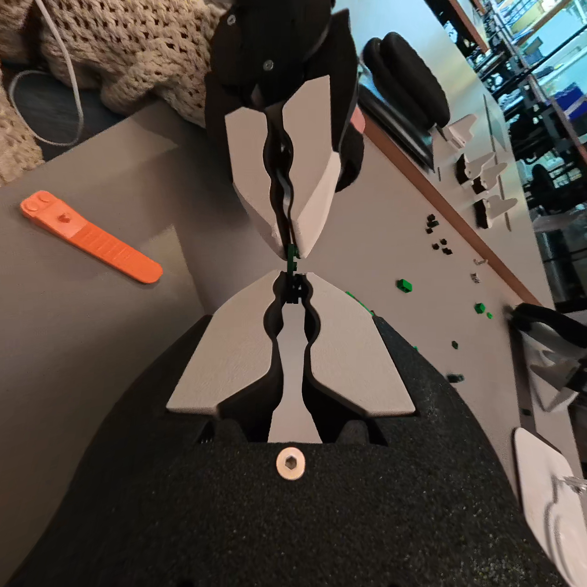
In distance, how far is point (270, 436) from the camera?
16.6cm

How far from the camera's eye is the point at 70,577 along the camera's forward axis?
0.037 m

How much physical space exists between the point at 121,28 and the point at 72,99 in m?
0.119

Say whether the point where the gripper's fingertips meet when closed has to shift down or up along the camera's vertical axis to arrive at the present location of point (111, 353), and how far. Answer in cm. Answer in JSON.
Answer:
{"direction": "down", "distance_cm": 4.3}

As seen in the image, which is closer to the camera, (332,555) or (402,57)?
(332,555)

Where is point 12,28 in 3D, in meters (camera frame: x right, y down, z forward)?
(-0.183, -0.172, 0.160)

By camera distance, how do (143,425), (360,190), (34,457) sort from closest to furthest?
(143,425)
(34,457)
(360,190)

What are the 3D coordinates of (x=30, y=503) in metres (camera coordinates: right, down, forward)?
(-0.112, 0.090, 0.105)

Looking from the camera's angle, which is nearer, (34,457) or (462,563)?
(462,563)

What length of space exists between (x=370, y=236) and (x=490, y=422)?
0.278 metres

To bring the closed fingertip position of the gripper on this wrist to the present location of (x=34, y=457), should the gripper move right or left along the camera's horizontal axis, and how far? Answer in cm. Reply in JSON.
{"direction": "left", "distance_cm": 11.6}

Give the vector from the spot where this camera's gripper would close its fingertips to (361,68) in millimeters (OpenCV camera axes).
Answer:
(103, -328, 227)

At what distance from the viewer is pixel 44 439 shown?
0.113 meters

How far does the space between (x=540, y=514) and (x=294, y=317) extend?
39.1 centimetres

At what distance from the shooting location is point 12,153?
0.156m

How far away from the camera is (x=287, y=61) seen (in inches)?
5.13

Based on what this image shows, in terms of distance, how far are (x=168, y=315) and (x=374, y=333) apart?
0.129m

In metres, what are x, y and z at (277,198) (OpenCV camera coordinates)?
(-0.009, -0.054, 0.140)

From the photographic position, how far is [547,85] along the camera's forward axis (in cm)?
428.4

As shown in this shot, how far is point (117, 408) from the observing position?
0.205ft

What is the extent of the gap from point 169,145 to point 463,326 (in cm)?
40.7

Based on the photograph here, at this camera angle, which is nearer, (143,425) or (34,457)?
(143,425)

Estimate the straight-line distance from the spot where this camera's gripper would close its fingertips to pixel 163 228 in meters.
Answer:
0.102

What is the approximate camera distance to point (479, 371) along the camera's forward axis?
33.3 centimetres

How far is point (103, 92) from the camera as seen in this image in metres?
0.215

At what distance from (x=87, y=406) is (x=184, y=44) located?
0.748 feet

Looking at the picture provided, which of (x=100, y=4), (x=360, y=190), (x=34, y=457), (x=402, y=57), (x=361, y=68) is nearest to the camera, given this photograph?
(x=34, y=457)
